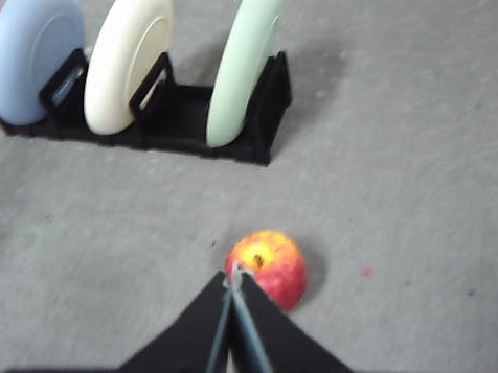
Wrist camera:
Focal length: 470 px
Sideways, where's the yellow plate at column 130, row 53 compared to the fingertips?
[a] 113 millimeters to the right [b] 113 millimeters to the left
b
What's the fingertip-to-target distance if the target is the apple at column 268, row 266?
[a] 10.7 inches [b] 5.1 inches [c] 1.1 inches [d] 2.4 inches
a
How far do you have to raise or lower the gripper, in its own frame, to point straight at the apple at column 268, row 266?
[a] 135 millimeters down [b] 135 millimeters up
a
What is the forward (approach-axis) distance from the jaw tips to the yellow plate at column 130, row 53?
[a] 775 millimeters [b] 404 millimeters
b
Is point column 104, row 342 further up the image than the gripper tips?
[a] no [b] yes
a
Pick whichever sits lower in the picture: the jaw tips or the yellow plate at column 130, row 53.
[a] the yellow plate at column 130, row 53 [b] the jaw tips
b
